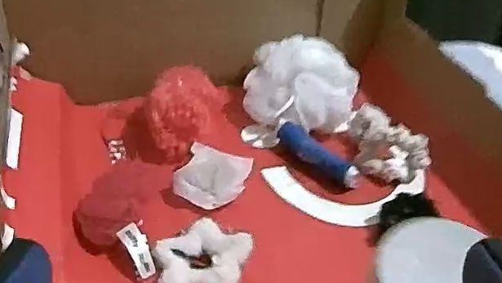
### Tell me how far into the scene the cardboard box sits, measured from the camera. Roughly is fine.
16 inches

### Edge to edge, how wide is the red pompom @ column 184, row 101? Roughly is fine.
2 inches

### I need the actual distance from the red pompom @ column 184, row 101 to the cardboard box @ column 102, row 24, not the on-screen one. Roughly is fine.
4 inches

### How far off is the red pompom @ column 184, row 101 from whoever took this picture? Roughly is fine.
14 inches

